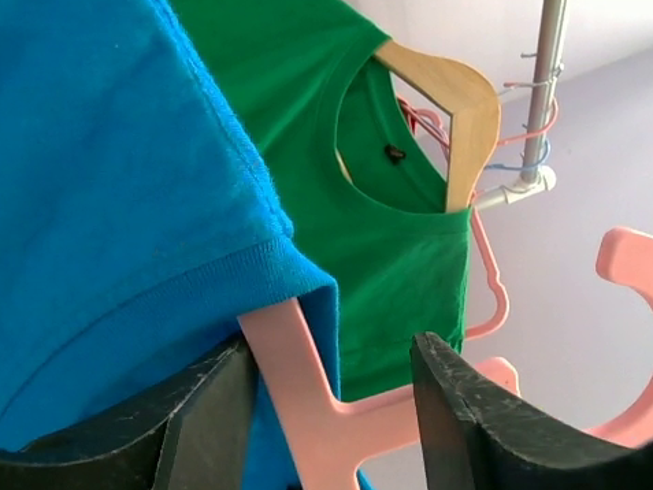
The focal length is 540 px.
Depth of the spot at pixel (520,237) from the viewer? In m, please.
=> 0.783 meters
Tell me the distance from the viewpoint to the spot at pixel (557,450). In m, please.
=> 0.064 meters
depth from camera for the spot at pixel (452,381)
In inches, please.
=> 4.0 inches
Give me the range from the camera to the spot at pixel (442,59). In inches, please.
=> 18.3 inches
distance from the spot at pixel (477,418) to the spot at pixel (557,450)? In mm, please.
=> 19 millimeters
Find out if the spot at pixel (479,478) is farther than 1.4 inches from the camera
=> yes
